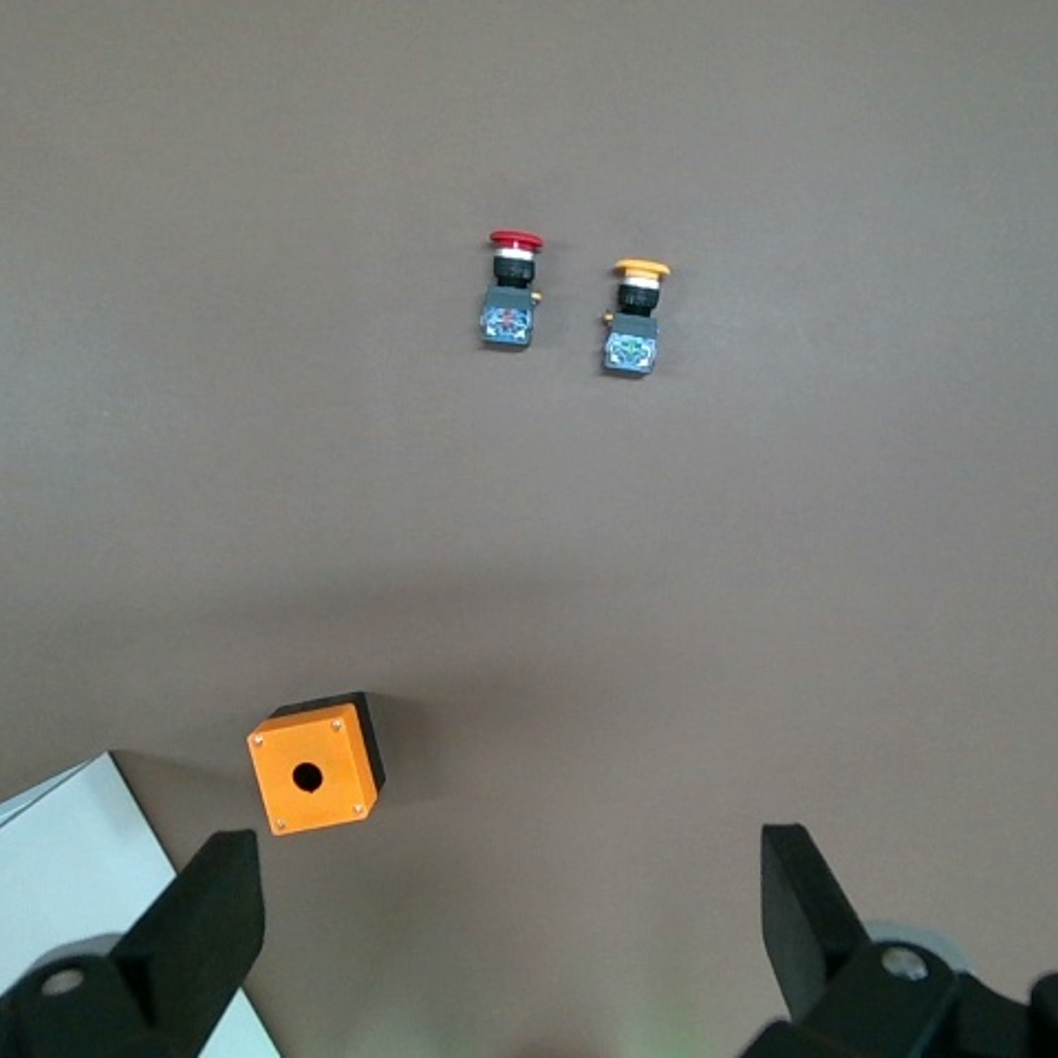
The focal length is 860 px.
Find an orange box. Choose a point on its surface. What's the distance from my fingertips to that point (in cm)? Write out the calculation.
Where the fingertips would meet: pixel (511, 843), depth ≈ 16.4 cm
Orange box: pixel (314, 754), depth ≈ 60.3 cm
Forward = object depth − fingertip depth = 60.3 − 16.4 = 43.9 cm
Right of the fingertips ≈ -16.9 cm
Down from the fingertips ≈ 9.8 cm
Distance = √(forward² + right² + down²) = √(43.9² + (-16.9)² + 9.8²) = 48.1 cm
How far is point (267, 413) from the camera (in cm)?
63.6
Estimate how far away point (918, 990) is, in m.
0.099
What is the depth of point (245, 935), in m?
0.144
